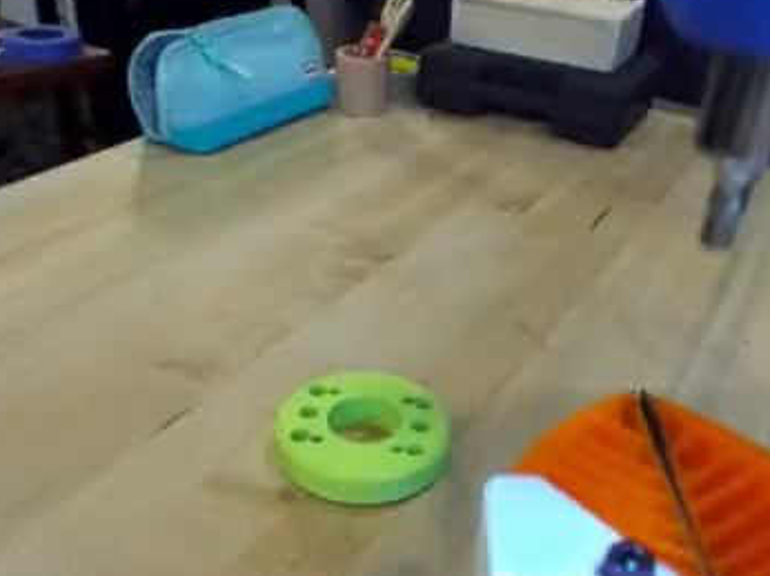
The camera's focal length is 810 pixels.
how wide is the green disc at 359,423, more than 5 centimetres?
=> yes
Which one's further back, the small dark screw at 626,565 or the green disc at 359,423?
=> the green disc
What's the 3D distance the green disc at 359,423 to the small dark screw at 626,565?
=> 12.4 inches
